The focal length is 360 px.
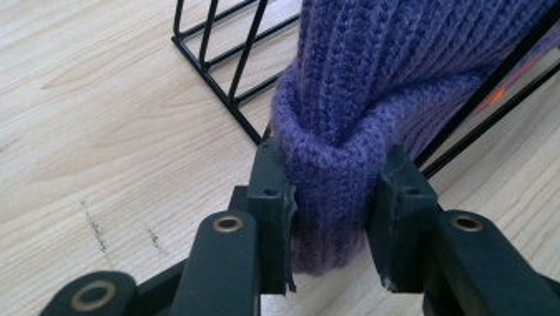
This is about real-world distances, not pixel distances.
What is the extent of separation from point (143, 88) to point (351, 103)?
0.161 metres

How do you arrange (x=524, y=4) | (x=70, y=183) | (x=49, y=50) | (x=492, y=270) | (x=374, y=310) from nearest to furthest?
1. (x=492, y=270)
2. (x=524, y=4)
3. (x=374, y=310)
4. (x=70, y=183)
5. (x=49, y=50)

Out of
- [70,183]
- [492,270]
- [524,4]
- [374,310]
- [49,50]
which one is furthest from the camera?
[49,50]

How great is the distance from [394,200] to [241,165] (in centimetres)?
11.8

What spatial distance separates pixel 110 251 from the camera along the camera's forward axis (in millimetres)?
168

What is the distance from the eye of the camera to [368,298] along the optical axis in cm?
15.7

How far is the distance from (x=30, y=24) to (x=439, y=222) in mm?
272

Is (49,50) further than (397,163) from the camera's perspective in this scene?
Yes

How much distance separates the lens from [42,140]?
195 millimetres

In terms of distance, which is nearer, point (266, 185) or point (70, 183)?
point (266, 185)

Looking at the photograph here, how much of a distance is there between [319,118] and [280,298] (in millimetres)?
103

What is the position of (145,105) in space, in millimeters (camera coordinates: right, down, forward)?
(-75, -29, 203)

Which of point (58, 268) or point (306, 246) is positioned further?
point (58, 268)

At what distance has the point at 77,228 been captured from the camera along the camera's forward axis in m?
0.173

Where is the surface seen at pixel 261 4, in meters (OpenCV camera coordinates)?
(-0.008, -0.072, 0.166)

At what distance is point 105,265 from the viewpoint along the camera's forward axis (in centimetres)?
16.6

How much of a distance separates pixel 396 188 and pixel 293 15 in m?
0.184

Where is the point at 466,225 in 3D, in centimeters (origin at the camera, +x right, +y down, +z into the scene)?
(3.7, 1.3, 7.0)

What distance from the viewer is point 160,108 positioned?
20.2 centimetres

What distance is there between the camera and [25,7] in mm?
242

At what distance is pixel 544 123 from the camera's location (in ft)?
0.627

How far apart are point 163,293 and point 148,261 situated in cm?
10.7

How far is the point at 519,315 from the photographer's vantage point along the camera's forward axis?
48mm
